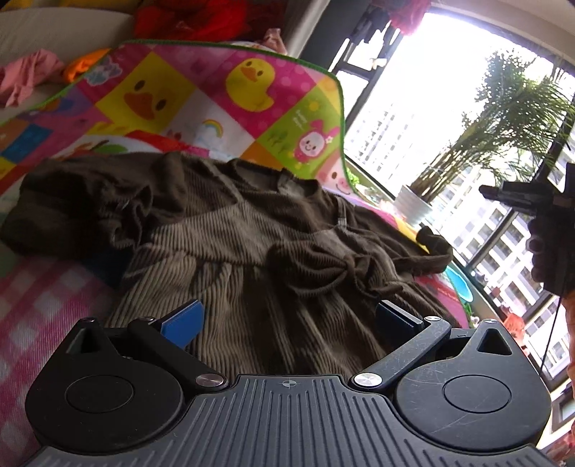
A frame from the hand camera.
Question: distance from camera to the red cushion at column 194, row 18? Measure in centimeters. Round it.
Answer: Close to 67 cm.

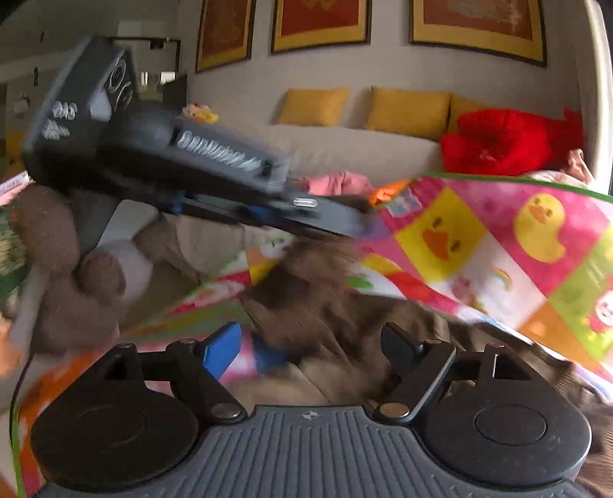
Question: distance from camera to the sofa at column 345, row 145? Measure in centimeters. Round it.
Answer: Close to 124 cm.

